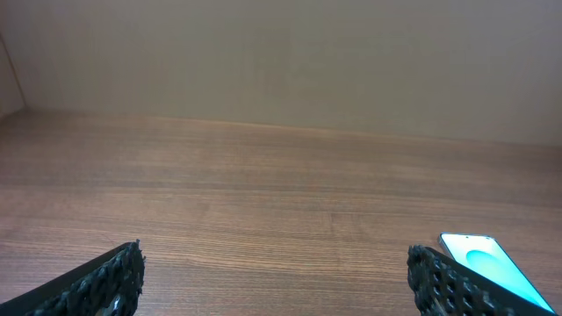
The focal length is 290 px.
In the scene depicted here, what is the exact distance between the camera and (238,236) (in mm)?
340

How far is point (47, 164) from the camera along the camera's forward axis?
1.445 feet

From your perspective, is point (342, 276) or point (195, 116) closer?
point (342, 276)

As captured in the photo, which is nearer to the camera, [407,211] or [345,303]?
[345,303]

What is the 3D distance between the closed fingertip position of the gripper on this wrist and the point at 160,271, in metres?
0.245

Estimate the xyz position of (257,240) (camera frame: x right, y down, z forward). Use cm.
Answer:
(-2.8, 9.6, 33.7)

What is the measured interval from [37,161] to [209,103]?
312 mm

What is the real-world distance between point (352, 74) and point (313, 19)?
0.433ft

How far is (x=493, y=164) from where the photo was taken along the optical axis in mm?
552

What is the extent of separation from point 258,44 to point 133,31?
0.241 metres

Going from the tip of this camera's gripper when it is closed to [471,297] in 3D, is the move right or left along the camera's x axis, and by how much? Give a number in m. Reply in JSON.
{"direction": "right", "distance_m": 0.048}

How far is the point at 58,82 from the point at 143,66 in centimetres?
19.4

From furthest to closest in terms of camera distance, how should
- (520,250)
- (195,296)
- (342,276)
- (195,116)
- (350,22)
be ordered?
(195,116)
(350,22)
(520,250)
(342,276)
(195,296)

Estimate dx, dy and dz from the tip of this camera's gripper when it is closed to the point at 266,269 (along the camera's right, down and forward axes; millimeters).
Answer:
(-15, 84, 208)

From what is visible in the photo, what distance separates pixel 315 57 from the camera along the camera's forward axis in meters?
0.564

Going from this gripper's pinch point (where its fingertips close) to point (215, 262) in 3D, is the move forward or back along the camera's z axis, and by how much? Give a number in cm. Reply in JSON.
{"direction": "forward", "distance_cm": 21.0}

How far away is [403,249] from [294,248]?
132mm

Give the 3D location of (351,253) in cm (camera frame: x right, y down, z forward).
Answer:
(8.1, 11.0, 33.0)

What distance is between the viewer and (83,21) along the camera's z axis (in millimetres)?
537

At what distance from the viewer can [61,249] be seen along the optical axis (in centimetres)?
30.3

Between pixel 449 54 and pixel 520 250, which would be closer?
pixel 520 250

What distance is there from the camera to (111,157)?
0.472m

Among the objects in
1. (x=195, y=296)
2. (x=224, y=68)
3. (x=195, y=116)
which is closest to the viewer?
(x=195, y=296)

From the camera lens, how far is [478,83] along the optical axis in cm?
58.5

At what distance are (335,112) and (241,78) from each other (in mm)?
213

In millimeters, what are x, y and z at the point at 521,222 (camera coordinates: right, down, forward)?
(342, 91, 402)

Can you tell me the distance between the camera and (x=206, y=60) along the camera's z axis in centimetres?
56.9
